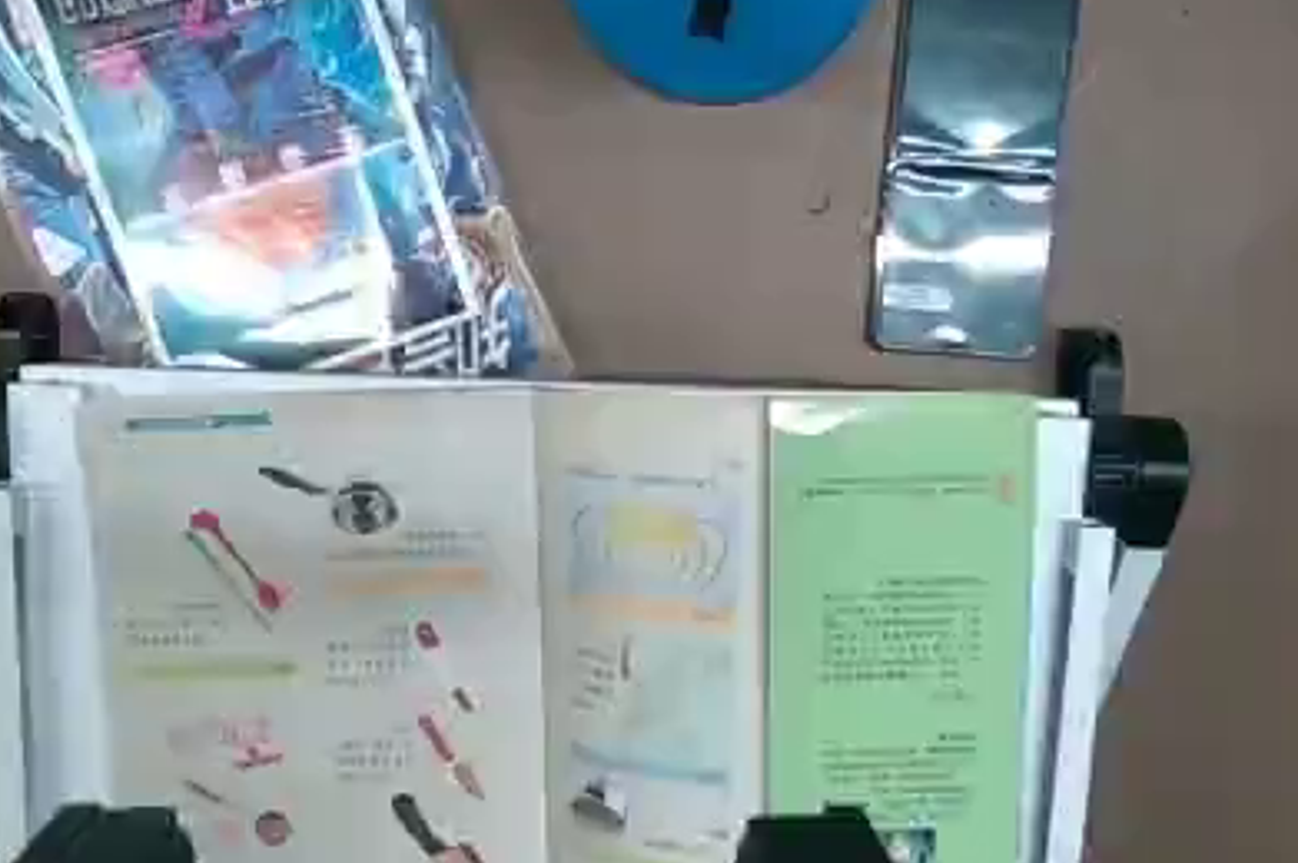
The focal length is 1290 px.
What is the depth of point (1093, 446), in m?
0.458
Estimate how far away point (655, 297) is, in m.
0.585
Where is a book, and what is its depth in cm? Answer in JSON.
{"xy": [466, 662], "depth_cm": 48.0}
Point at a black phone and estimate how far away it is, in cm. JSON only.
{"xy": [984, 58], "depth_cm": 55.9}
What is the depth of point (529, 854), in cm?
48.8
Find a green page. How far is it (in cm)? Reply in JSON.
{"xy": [894, 496], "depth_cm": 42.1}
